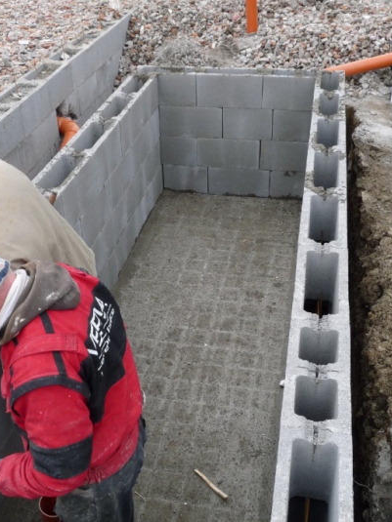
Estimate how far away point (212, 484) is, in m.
4.14
